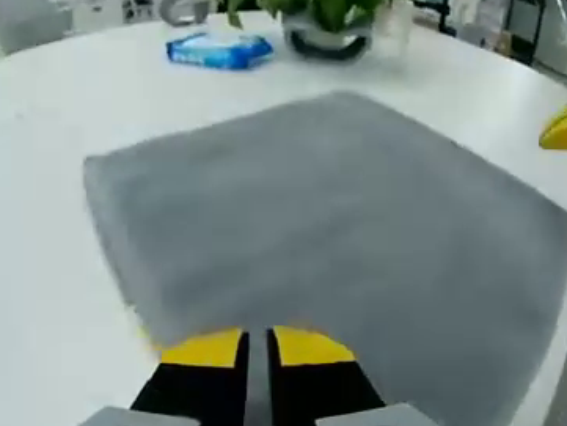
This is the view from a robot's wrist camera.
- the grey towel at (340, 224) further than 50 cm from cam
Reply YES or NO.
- NO
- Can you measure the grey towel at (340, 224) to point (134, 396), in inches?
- roughly 6.7 in
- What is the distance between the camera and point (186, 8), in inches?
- roughly 30.6 in
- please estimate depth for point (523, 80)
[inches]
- roughly 32.5 in
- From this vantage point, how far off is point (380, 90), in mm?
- roughly 472 mm
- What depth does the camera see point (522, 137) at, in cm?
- roughly 41.8 cm
